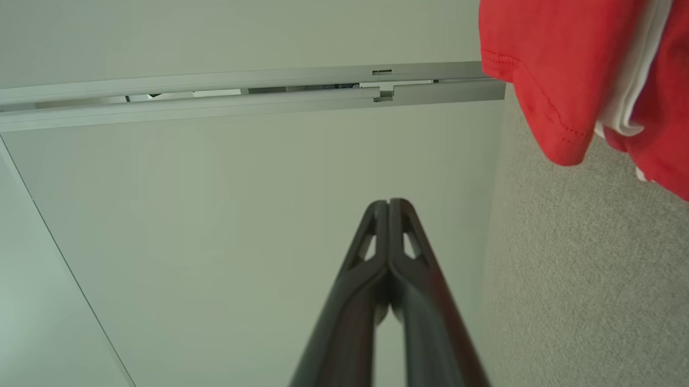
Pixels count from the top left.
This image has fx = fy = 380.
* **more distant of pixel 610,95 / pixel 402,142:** pixel 402,142
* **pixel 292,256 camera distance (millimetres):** 802
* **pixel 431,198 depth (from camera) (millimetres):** 729
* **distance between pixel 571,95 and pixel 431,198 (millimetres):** 603
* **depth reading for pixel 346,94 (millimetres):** 640
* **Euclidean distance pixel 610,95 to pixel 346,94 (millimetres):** 536
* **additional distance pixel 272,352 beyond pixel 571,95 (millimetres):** 814
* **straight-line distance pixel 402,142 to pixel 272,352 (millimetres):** 613
